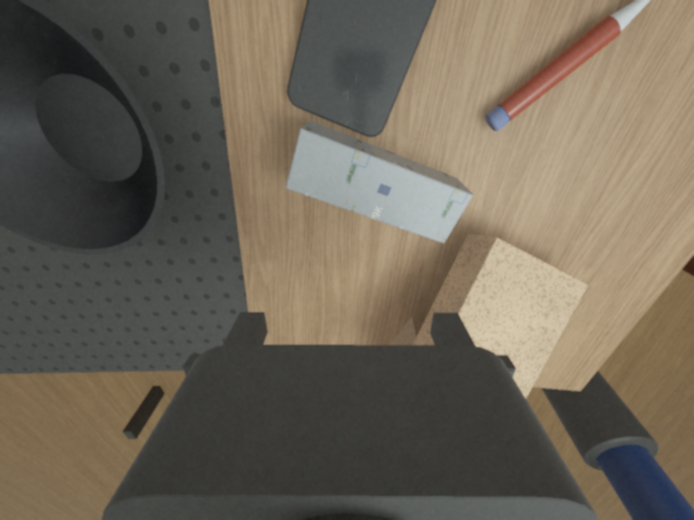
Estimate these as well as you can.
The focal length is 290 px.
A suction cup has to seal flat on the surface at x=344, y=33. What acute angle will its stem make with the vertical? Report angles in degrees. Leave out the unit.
0

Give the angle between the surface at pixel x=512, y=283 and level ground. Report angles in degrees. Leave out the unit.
25

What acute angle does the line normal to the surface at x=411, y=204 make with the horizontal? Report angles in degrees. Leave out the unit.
90

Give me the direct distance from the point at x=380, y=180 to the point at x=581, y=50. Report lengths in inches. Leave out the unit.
5.5

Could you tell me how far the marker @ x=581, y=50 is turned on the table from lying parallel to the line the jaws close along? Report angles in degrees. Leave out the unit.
43

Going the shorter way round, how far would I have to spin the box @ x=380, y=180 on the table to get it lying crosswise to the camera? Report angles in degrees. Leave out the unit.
20

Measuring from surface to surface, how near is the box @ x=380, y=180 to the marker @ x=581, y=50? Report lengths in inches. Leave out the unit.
1.5

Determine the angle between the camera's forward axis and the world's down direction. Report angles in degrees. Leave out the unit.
32

